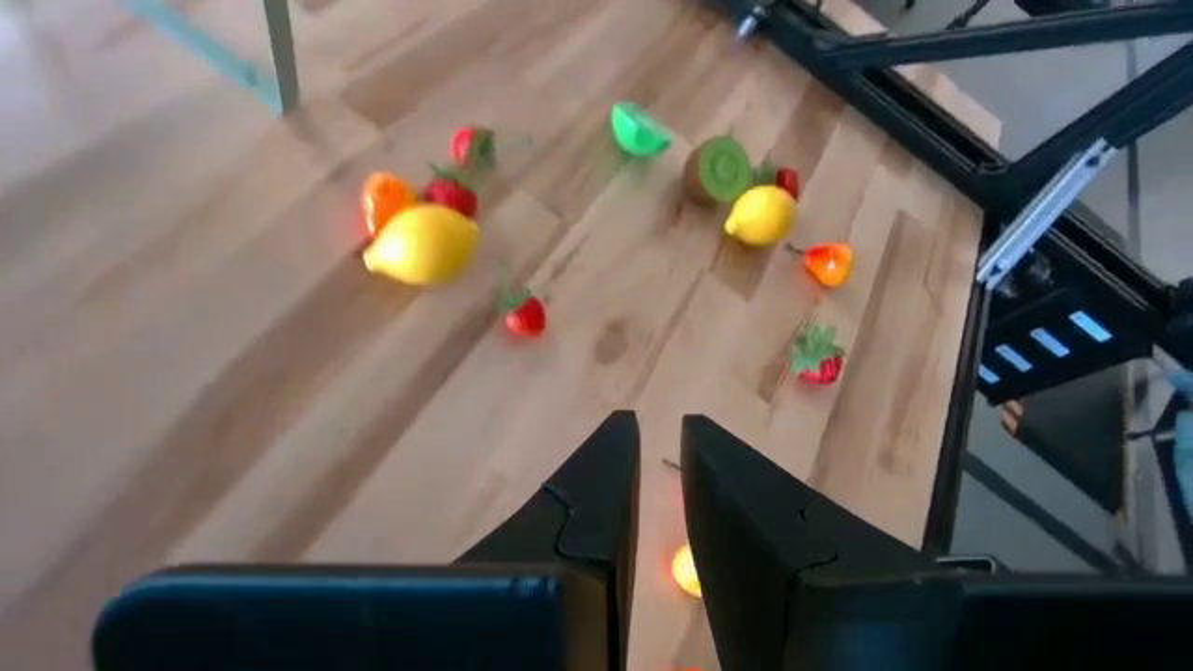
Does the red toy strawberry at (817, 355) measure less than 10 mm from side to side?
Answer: no
